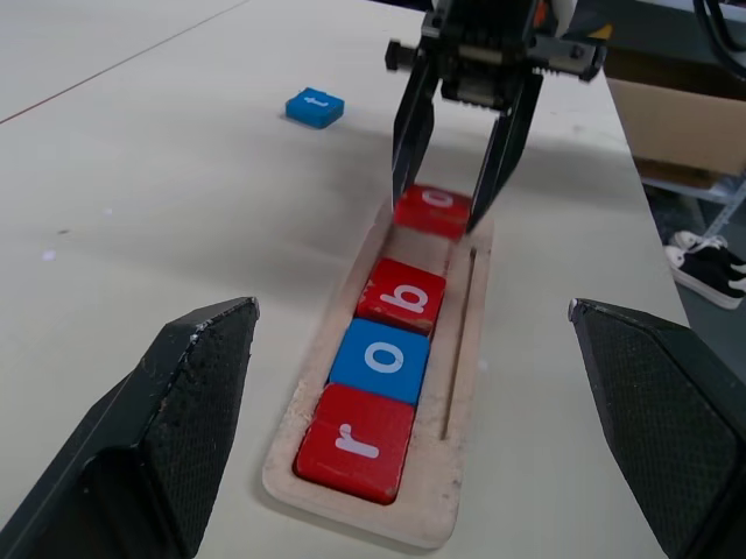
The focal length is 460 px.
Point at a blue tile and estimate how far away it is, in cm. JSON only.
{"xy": [381, 360], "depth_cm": 16.8}
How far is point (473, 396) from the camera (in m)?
0.173
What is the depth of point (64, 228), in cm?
20.6
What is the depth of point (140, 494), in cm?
5.9
